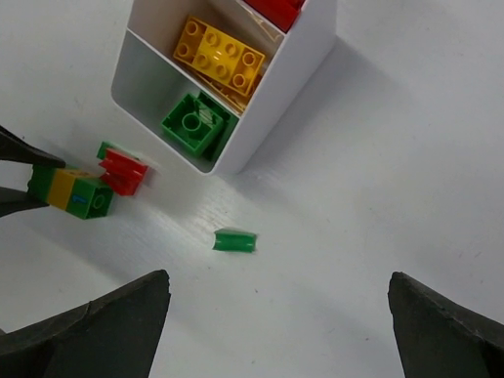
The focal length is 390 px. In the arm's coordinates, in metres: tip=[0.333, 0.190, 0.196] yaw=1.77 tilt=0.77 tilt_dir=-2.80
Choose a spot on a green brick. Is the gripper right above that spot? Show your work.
Green brick: pixel (91, 195)
Going straight down, the gripper lands at: (316, 228)
Gap right in the picture ≈ -0.188 m
Gap up in the picture ≈ 0.030 m
Picture right, in the arm's axes = (cos(yaw), sin(yaw)) = (cos(1.77), sin(1.77)) = (-0.198, 0.980)
Picture up, in the arm's axes = (-sin(yaw), cos(yaw)) = (-0.980, -0.198)
Move = gap right * picture right + gap up * picture up = -0.188 * (-0.198, 0.980) + 0.030 * (-0.980, -0.198) = (0.008, -0.190) m
Target = tip + move = (0.333, 0.190) + (0.008, -0.190) = (0.341, 0.000) m
Length of the move = sqrt(0.008^2 + (-0.190)^2) = 0.190 m
Lined up (within 0.02 m)? 0.190 >= 0.02, so no
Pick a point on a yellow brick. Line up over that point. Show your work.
Yellow brick: pixel (210, 51)
Going straight down, the gripper lands at: (316, 228)
Gap right in the picture ≈ -0.073 m
Gap up in the picture ≈ 0.134 m
Picture right, in the arm's axes = (cos(yaw), sin(yaw)) = (cos(1.77), sin(1.77)) = (-0.198, 0.980)
Picture up, in the arm's axes = (-sin(yaw), cos(yaw)) = (-0.980, -0.198)
Move = gap right * picture right + gap up * picture up = -0.073 * (-0.198, 0.980) + 0.134 * (-0.980, -0.198) = (-0.117, -0.098) m
Target = tip + move = (0.333, 0.190) + (-0.117, -0.098) = (0.216, 0.092) m
Length of the move = sqrt((-0.117)^2 + (-0.098)^2) = 0.153 m
Lined up to begin with (within 0.02 m)? 0.153 >= 0.02, so no
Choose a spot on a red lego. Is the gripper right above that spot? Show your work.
Red lego: pixel (125, 171)
Going straight down, the gripper lands at: (316, 228)
Gap right in the picture ≈ -0.162 m
Gap up in the picture ≈ 0.050 m
Picture right, in the arm's axes = (cos(yaw), sin(yaw)) = (cos(1.77), sin(1.77)) = (-0.198, 0.980)
Picture up, in the arm's axes = (-sin(yaw), cos(yaw)) = (-0.980, -0.198)
Move = gap right * picture right + gap up * picture up = -0.162 * (-0.198, 0.980) + 0.050 * (-0.980, -0.198) = (-0.017, -0.169) m
Target = tip + move = (0.333, 0.190) + (-0.017, -0.169) = (0.316, 0.021) m
Length of the move = sqrt((-0.017)^2 + (-0.169)^2) = 0.170 m
Lined up (within 0.02 m)? 0.170 >= 0.02, so no
